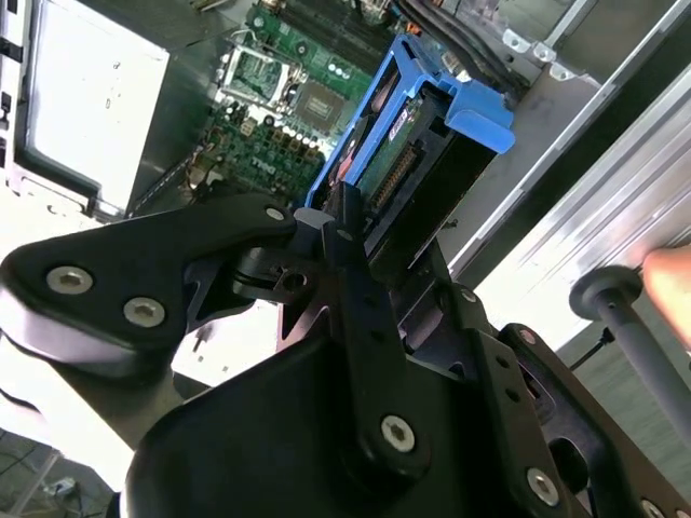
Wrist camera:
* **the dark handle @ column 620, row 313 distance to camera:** 47.9 cm.
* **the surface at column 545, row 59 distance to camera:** 24.4 cm.
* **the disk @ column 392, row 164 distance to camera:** 13.8 cm.
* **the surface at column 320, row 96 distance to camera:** 40.1 cm.
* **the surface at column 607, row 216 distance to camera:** 46.5 cm.
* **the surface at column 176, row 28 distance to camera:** 29.7 cm.
